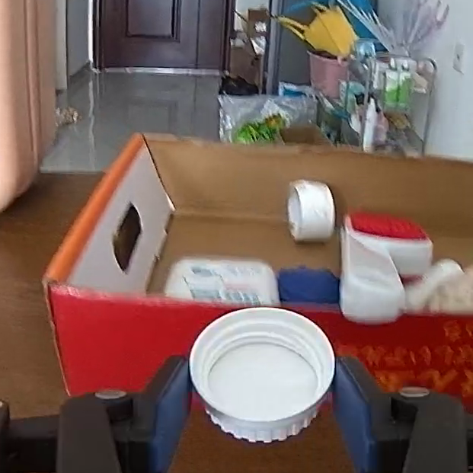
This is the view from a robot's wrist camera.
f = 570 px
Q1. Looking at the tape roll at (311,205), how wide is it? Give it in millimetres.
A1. 38 mm

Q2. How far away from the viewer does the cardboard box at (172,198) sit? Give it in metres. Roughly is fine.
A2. 0.46 m

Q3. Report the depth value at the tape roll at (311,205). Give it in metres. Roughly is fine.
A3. 0.42 m

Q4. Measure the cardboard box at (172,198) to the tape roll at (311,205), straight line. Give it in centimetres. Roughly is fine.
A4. 12 cm

